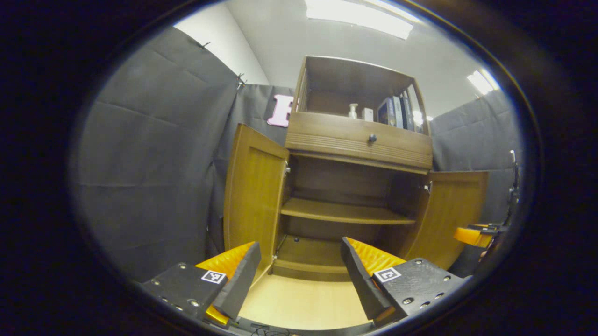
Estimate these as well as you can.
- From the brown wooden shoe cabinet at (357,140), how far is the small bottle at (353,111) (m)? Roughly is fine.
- The distance is about 0.36 metres.
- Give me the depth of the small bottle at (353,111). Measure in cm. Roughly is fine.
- That's 71 centimetres.
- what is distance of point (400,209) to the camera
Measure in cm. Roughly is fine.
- Around 60 centimetres.
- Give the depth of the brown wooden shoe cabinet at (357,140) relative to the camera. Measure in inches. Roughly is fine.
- The brown wooden shoe cabinet at (357,140) sits about 19 inches away.
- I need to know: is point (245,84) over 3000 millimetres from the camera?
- nope
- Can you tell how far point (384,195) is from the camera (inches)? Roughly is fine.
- I'd say 31 inches.
